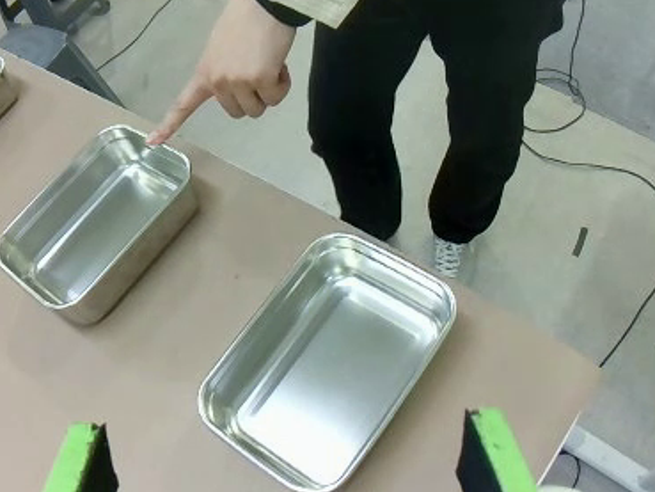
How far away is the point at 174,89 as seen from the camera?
2046mm

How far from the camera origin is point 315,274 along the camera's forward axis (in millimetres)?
512

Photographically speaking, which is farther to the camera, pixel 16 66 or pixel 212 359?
pixel 16 66

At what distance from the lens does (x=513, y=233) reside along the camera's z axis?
157.7 centimetres

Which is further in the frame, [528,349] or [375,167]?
[375,167]

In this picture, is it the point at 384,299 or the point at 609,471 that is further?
the point at 609,471

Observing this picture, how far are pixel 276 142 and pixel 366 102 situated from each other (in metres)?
0.815

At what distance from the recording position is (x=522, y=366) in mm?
488

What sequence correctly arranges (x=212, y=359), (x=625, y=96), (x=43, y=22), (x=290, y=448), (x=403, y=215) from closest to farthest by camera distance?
(x=290, y=448), (x=212, y=359), (x=403, y=215), (x=625, y=96), (x=43, y=22)

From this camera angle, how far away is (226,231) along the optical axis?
1.925ft

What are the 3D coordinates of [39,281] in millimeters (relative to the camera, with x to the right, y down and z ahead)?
(-279, 34, 578)

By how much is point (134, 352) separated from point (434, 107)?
148.8 cm

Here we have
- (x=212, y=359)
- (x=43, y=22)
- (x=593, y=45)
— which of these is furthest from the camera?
(x=43, y=22)

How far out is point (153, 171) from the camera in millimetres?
622

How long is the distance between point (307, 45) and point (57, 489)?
2094 millimetres

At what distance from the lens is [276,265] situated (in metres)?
0.561

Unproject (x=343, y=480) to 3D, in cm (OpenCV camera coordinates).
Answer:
(1.3, 15.9, 41.7)

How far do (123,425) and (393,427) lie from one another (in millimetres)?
221

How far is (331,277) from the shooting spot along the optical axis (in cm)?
53.0

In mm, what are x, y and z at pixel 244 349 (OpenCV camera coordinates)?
(-62, 78, 475)

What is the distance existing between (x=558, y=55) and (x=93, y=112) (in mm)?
1618

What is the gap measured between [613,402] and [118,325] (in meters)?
1.176

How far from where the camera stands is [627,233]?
1.533 metres
